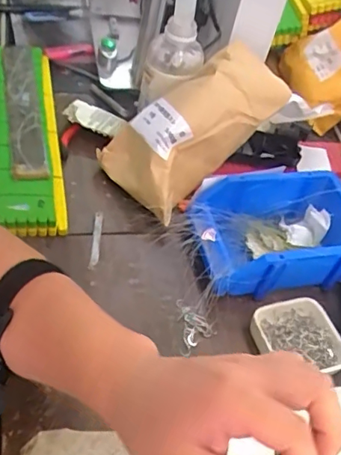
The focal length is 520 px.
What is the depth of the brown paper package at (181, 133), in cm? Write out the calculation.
Edges: (258, 57), (127, 193)
Physical span ≈ 22.8 cm
Apparent span = sqrt((258 - 127)^2 + (193 - 57)^2) = 189 px
Distance = focal length * physical span / apparent span = 520 * 22.8 / 189 = 62.7 cm
